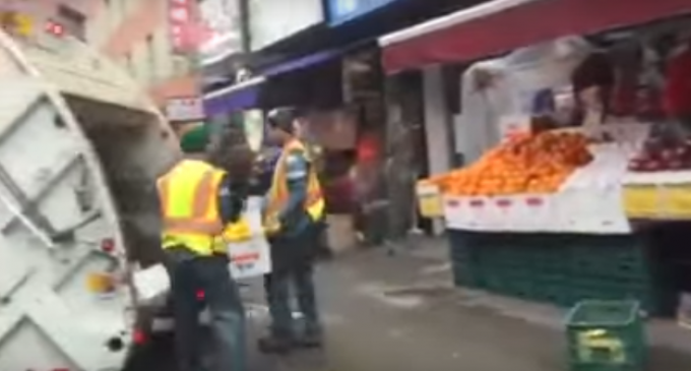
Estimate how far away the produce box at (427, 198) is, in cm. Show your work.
Edge pixels: (425, 179), (432, 217)
Actual size ≈ 36.4 cm
Size in the image = √((432 - 425)² + (217 - 179)²) = 39 px
Focal length ≈ 1240 px
Distance from the camera = focal length × actual size / size in the image = 1240 × 36.4 / 39 = 1157.3 cm
